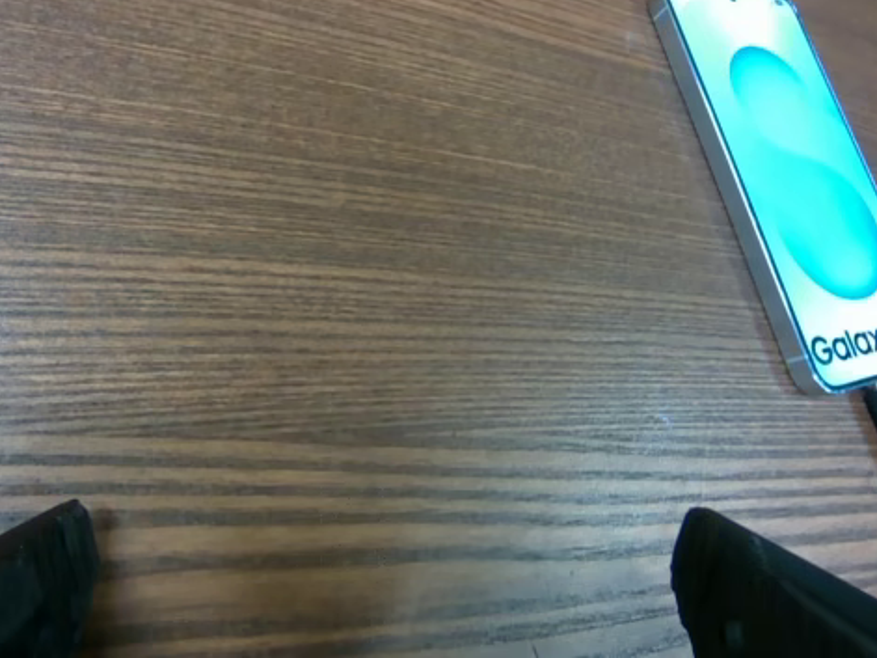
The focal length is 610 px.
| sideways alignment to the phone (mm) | 145 to the right |
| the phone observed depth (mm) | 185 |
